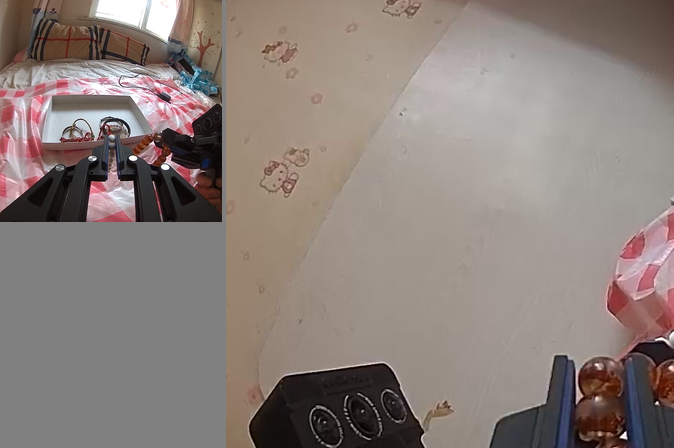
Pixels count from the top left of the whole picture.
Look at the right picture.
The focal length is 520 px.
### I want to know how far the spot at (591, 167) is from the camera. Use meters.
0.996 m

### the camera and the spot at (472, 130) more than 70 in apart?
nope

